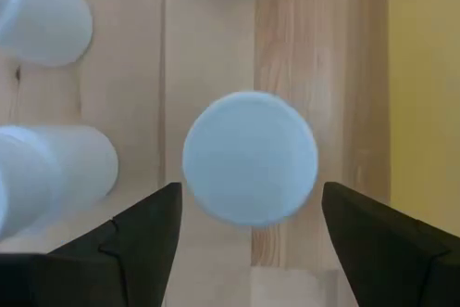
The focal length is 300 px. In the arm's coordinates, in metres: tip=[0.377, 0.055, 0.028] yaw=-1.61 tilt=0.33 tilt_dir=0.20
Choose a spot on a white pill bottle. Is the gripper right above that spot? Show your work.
White pill bottle: pixel (13, 11)
Spot straight below the gripper: (253, 192)
Offset right in the image ≈ -0.082 m
Offset up in the image ≈ 0.063 m
Image right, in the arm's axes = (cos(yaw), sin(yaw)) = (cos(-1.61), sin(-1.61)) = (-0.039, -0.999)
Image up, in the arm's axes = (-sin(yaw), cos(yaw)) = (0.999, -0.039)
Move = offset right × image right + offset up × image up = -0.082 × (-0.039, -0.999) + 0.063 × (0.999, -0.039) = (0.066, 0.079) m
New position = tip + move = (0.377, 0.055) + (0.066, 0.079) = (0.443, 0.134) m
Length of the move = √(0.066² + 0.079²) = 0.103 m
Lined up (within 0.02 m)? 0.103 ≥ 0.02, so no
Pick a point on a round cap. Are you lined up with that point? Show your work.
Round cap: pixel (249, 152)
Spot straight below the gripper: (253, 192)
Offset right in the image ≈ -0.002 m
Offset up in the image ≈ 0.017 m
Image right, in the arm's axes = (cos(yaw), sin(yaw)) = (cos(-1.61), sin(-1.61)) = (-0.039, -0.999)
Image up, in the arm's axes = (-sin(yaw), cos(yaw)) = (0.999, -0.039)
Move = offset right × image right + offset up × image up = -0.002 × (-0.039, -0.999) + 0.017 × (0.999, -0.039) = (0.017, 0.001) m
New position = tip + move = (0.377, 0.055) + (0.017, 0.001) = (0.394, 0.056) m
Length of the move = √(0.017² + 0.001²) = 0.017 m
Lined up (within 0.02 m)? 0.017 < 0.02, so yes
